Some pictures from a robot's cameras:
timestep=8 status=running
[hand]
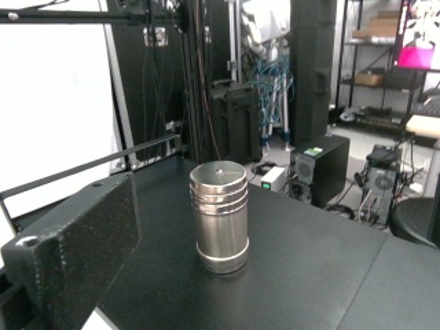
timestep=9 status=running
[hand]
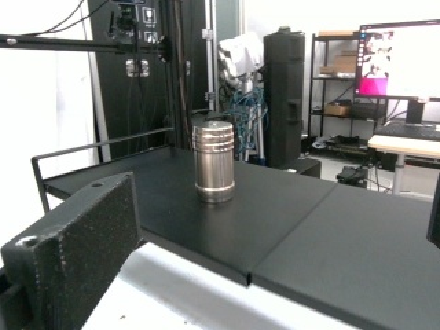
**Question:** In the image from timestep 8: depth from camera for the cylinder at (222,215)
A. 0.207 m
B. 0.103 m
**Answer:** A

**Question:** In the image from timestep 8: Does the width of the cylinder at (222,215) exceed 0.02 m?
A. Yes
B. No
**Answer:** A

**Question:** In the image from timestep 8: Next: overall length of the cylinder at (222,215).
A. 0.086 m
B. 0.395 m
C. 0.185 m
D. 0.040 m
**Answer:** A

